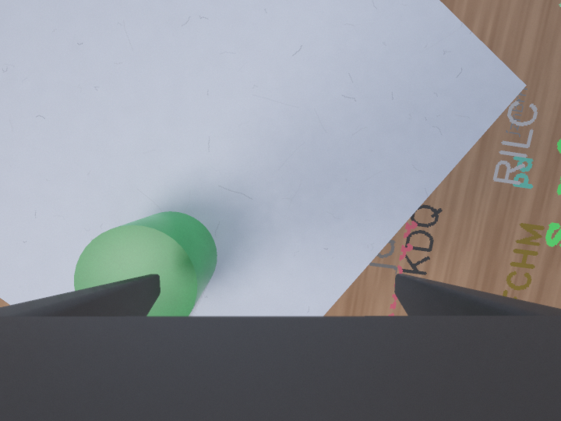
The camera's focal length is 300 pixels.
How far is the cylinder seen at (153, 252) from me, looking through this camera (cm)?
Close to 13.1 centimetres.
distance from camera to point (199, 311) (cm)?
About 18.5 centimetres.
What depth does the camera see point (405, 270) at (cm)?
The camera is 18.6 centimetres from point (405, 270).
i need the depth for point (235, 295)
Answer in cm.
Around 18.4 centimetres.
